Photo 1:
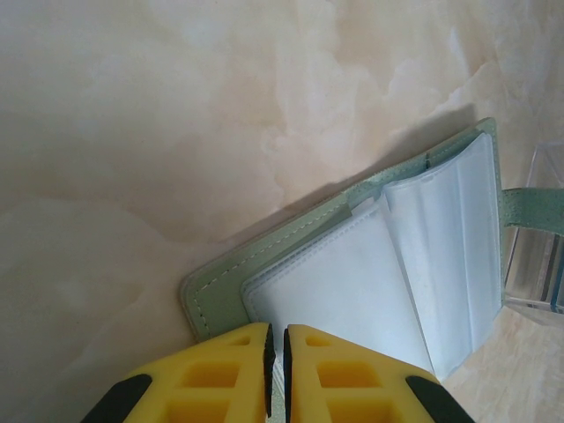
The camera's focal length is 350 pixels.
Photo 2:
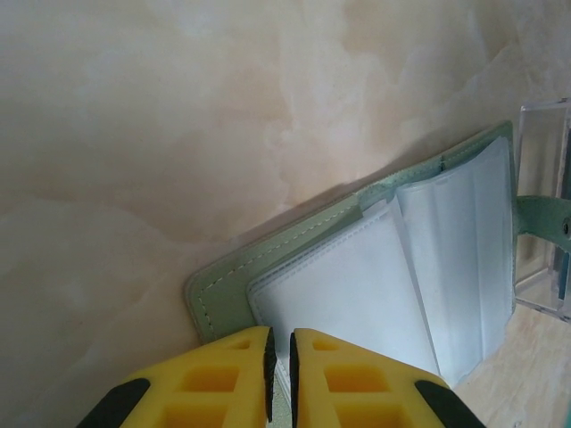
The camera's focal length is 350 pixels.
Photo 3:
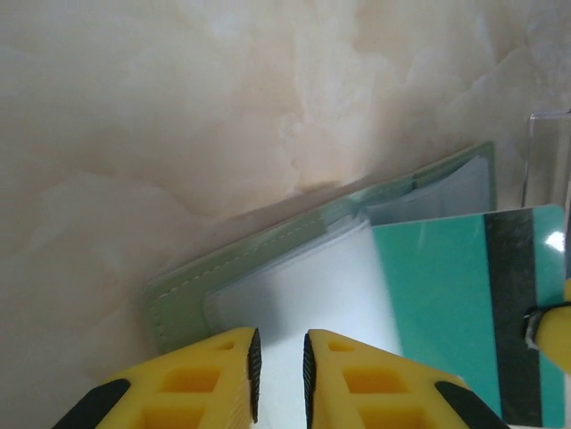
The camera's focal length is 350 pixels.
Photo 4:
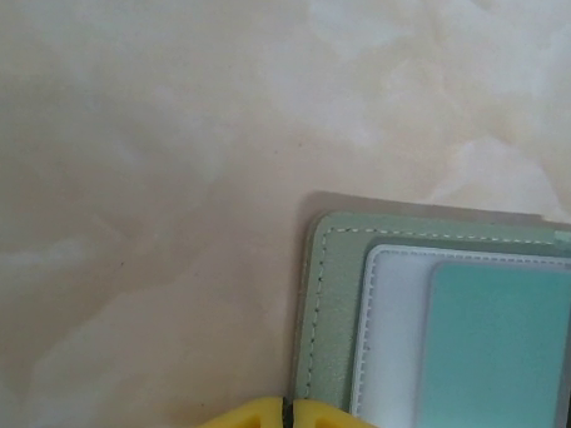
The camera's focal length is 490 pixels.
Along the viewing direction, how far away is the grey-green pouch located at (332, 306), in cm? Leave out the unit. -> 9.4
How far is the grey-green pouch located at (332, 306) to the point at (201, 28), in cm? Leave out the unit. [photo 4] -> 5.5
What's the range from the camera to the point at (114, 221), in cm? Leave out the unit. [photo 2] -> 7.3
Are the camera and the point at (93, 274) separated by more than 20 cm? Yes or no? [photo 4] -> no
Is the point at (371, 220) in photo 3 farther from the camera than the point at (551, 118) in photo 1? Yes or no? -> no
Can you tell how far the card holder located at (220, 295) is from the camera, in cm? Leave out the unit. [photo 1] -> 8.8
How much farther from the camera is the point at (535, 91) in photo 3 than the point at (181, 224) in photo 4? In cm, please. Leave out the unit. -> 9.9
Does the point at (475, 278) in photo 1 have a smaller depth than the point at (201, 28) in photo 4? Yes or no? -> no
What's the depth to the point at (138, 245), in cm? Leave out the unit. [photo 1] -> 7.7
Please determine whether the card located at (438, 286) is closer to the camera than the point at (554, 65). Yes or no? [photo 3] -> yes
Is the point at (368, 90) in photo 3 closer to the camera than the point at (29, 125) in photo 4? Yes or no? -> no
